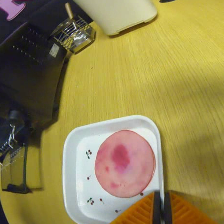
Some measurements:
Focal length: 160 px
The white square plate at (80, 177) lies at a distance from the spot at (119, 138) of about 0.092 meters.
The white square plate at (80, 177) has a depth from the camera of 0.209 meters.
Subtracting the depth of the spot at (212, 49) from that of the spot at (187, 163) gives -0.038 meters.
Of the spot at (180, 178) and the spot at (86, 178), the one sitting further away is the spot at (86, 178).
